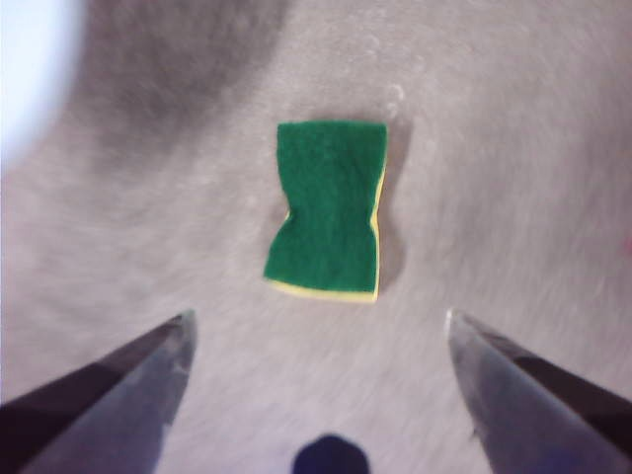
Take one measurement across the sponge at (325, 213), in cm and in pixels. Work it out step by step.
Real size ≈ 10.1 cm
Edge pixels: (320, 294), (331, 119)
Size in the image = sqrt((331 - 320)^2 + (294 - 119)^2) = 175 px
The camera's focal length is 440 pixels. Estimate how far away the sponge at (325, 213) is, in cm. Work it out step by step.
Distance = focal length * real size / size in the image = 440 * 10.1 / 175 = 25.4 cm
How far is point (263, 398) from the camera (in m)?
0.29
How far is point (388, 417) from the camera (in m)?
0.27
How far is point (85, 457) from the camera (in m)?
0.08
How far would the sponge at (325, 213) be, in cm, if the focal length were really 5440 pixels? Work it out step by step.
Distance = focal length * real size / size in the image = 5440 * 10.1 / 175 = 314.0 cm
